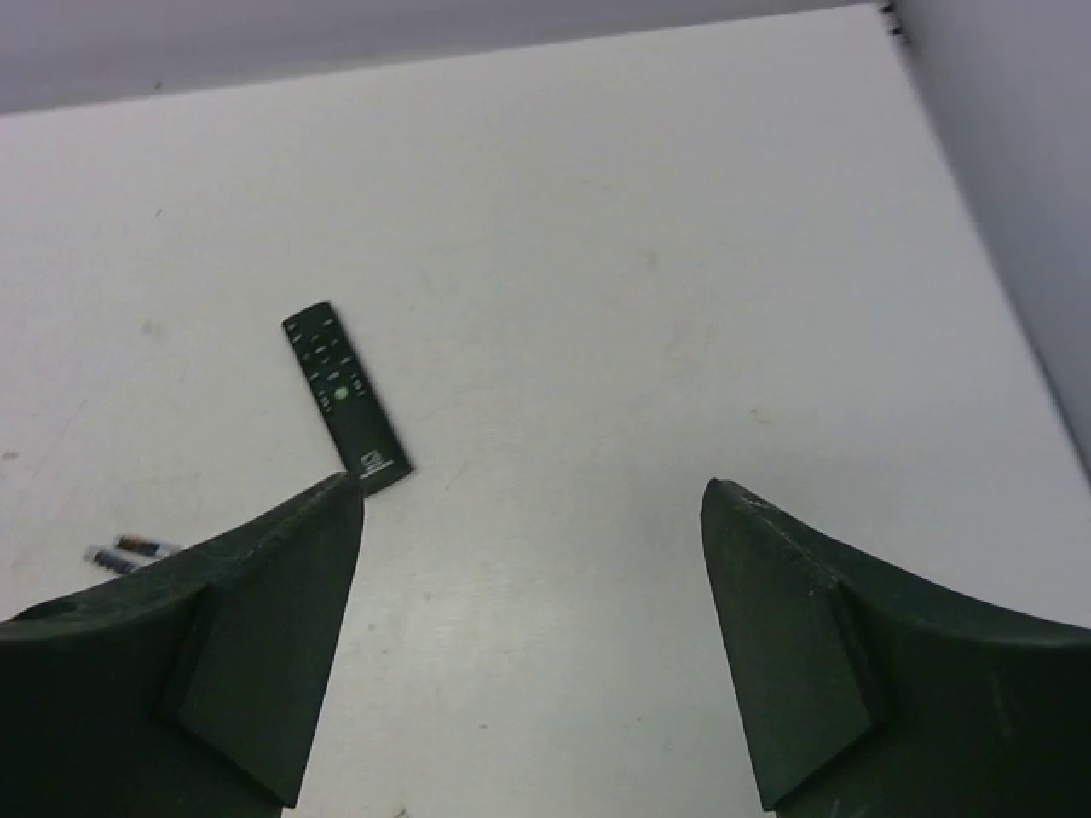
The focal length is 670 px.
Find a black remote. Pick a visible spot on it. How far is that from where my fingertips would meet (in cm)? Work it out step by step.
Where the fingertips would meet: pixel (528, 491), depth: about 14.9 cm
Black remote: pixel (369, 447), depth: about 43.3 cm
Ahead = object depth - fingertip depth = 43.3 - 14.9 = 28.4 cm
Right of the fingertips: about -10.8 cm
Down from the fingertips: about 0.7 cm
Straight-line distance = sqrt(ahead^2 + right^2 + down^2) = sqrt(28.4^2 + (-10.8)^2 + 0.7^2) = 30.4 cm
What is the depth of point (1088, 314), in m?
0.42
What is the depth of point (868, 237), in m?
0.48
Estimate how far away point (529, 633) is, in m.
0.39
